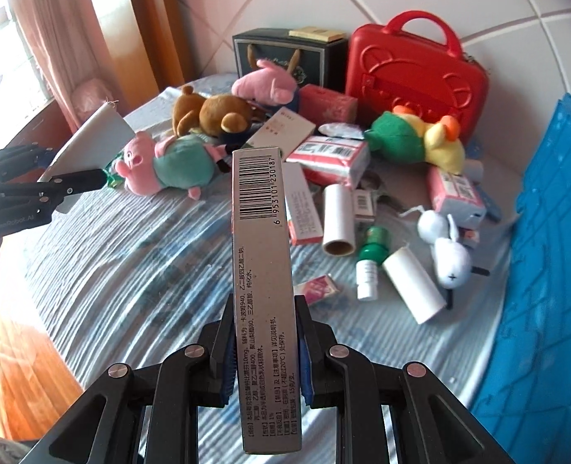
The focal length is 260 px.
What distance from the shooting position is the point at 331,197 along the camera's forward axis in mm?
365

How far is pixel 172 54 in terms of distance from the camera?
2.192 feet

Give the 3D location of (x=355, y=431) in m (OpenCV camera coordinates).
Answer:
(0.018, 0.048, 0.046)

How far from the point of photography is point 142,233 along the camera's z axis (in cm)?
38.4

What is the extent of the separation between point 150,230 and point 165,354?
20.8 cm

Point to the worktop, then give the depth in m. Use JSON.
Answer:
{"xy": [139, 267], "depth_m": 0.349}

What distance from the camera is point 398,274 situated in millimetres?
306

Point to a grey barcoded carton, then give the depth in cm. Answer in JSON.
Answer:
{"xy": [263, 284], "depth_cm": 9.9}

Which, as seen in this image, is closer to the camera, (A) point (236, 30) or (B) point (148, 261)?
(B) point (148, 261)

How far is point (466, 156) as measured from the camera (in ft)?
1.564

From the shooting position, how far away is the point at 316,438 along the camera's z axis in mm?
224

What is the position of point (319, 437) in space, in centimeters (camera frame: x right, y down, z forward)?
(4.4, 23.6, 22.5)

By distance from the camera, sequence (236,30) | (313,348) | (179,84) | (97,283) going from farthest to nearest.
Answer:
(179,84) → (236,30) → (97,283) → (313,348)

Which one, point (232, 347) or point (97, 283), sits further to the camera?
point (97, 283)

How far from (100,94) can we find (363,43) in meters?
1.349

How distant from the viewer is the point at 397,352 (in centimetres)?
28.1

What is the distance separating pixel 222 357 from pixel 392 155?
415 millimetres

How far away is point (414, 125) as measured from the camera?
358 millimetres

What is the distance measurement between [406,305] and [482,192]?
0.324 m
